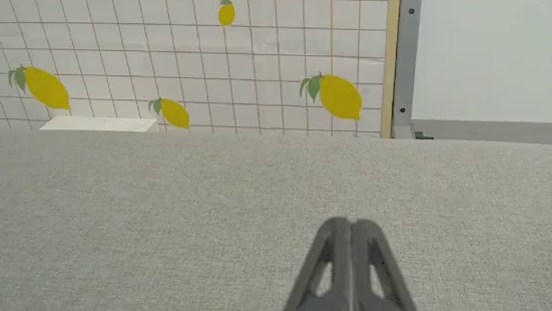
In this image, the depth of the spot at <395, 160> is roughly 408 millimetres.
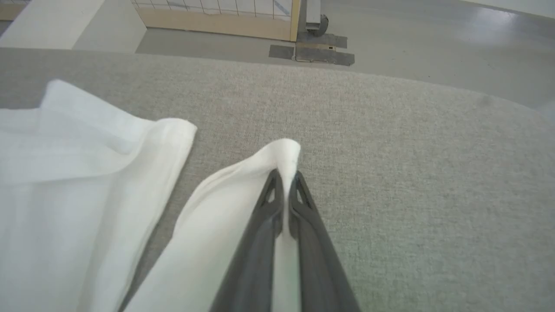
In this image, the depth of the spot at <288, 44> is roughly 637 millimetres.
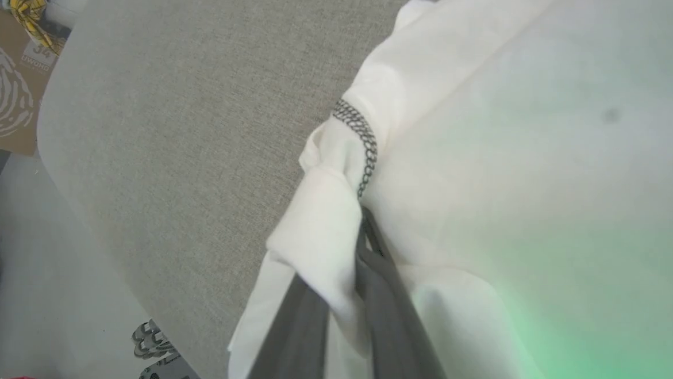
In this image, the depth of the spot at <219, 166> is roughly 160 millimetres.
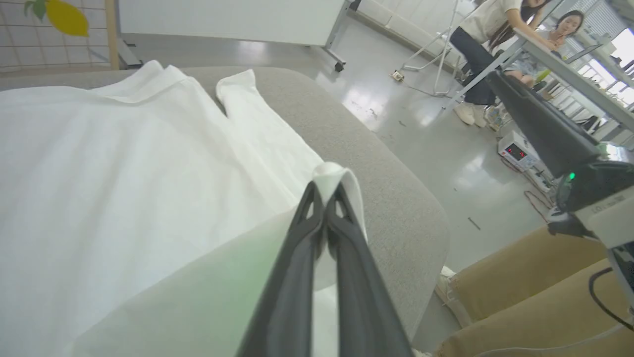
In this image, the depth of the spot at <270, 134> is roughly 331 millimetres.
